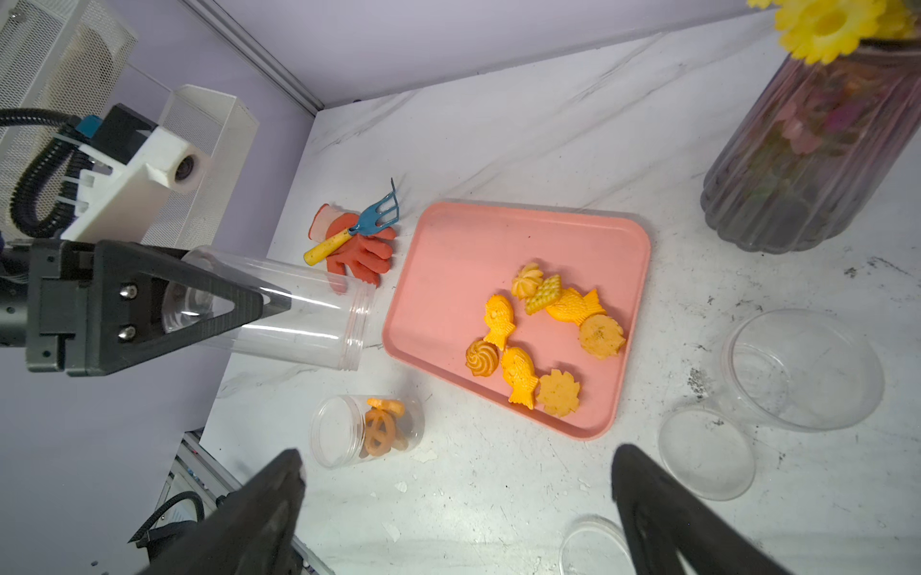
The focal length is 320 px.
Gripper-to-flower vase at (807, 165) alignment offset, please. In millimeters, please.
right: 221, up: 58
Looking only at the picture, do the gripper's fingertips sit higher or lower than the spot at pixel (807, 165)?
lower
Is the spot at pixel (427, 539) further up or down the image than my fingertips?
down
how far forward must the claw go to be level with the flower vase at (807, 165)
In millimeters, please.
152
